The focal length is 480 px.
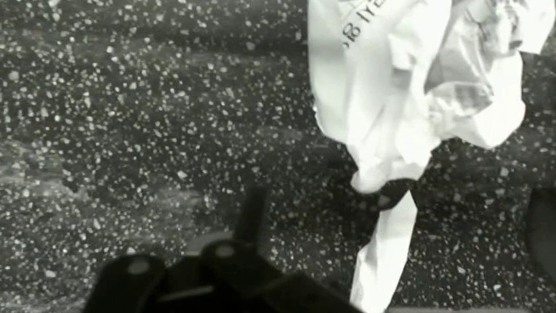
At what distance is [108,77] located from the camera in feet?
0.692

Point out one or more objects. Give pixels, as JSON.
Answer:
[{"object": "printed wad", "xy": [378, 67]}, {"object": "narrow paper scrap", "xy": [386, 258]}]

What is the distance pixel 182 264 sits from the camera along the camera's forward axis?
0.121 meters

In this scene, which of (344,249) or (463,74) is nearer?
(463,74)

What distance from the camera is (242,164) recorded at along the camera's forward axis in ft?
0.717

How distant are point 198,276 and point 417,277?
0.147 metres

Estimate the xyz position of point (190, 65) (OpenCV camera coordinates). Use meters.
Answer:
(-0.037, -0.038, 0.204)

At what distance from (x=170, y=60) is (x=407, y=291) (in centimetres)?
15.5

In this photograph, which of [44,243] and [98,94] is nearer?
[98,94]

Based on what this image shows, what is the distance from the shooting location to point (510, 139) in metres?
0.198

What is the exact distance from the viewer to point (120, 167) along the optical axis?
22.7 cm

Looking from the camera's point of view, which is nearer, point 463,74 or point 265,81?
point 463,74

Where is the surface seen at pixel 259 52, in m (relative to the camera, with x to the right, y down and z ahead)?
(-0.007, -0.043, 0.198)

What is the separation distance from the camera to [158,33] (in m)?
0.200

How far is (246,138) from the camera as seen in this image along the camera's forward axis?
0.700ft

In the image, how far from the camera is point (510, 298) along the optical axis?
8.99 inches

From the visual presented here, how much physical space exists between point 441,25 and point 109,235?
183 millimetres

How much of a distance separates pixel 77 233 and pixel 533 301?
0.735 feet
